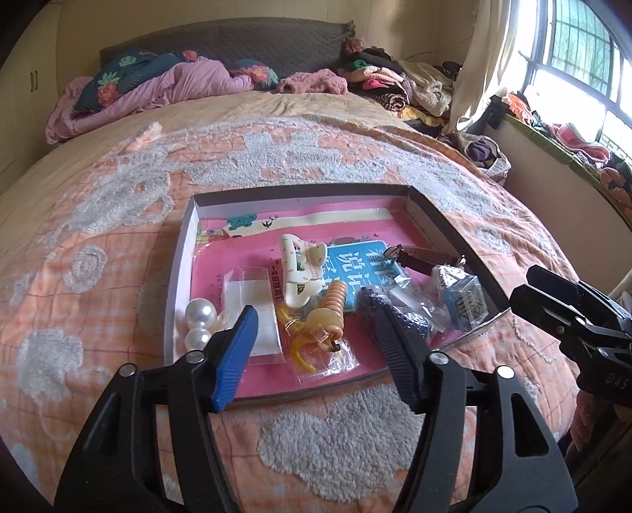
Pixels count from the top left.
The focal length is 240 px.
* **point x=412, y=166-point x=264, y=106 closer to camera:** point x=412, y=166
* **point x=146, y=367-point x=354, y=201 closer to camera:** point x=146, y=367
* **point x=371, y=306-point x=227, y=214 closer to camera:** point x=371, y=306
